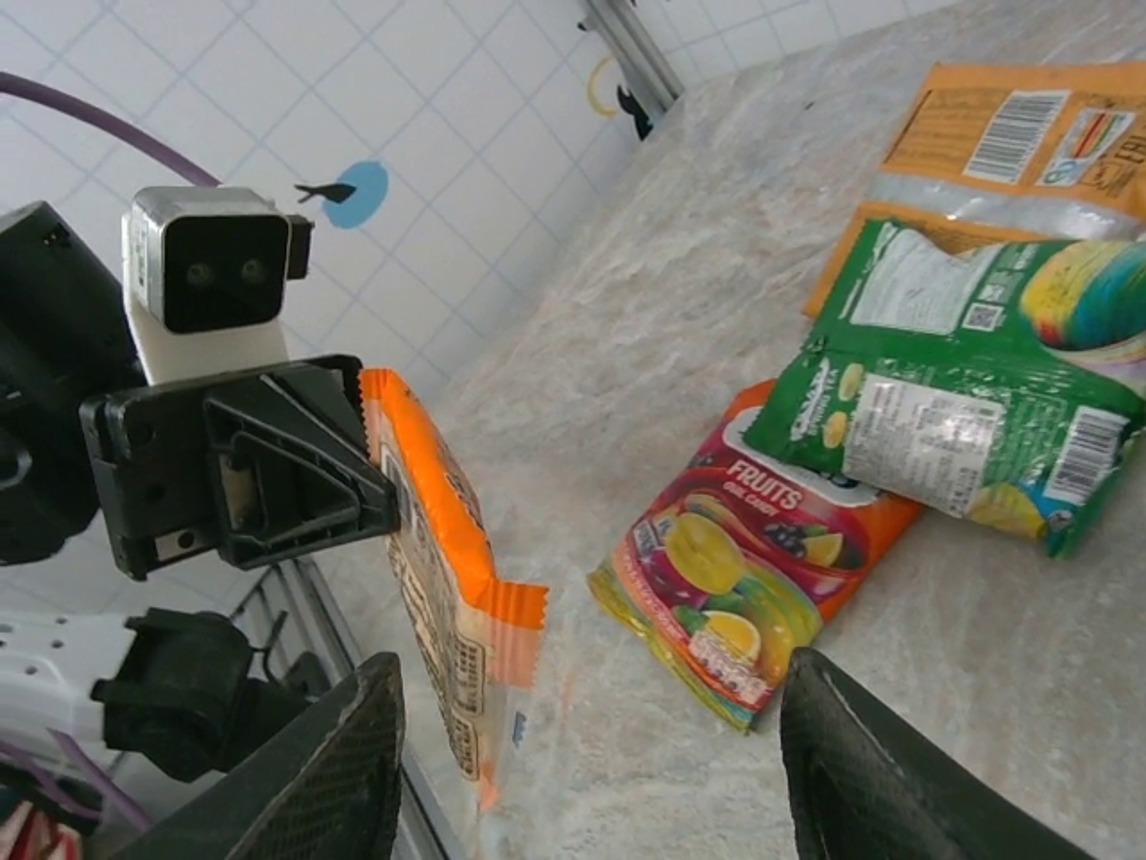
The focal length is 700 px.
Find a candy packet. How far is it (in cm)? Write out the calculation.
Pixel: (749, 550)
Endpoints: (661, 660), (815, 474)
Apparent size = √((815 − 661)² + (660 − 474)²) = 241 px
Physical size ≈ 11.8 cm
Depth = focal length × physical size ÷ apparent size = 700 × 11.8 ÷ 241 = 34.3 cm
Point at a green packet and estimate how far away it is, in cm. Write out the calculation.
Pixel: (969, 384)
Endpoints: (919, 501), (1010, 242)
Apparent size = √((1010 − 919)² + (501 − 242)²) = 275 px
Physical size ≈ 11.8 cm
Depth = focal length × physical size ÷ apparent size = 700 × 11.8 ÷ 275 = 30.0 cm
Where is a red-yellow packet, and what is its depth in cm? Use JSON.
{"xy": [478, 622], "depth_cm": 14.4}
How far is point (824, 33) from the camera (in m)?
0.69
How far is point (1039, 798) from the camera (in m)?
0.23
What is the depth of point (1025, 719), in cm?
24.4
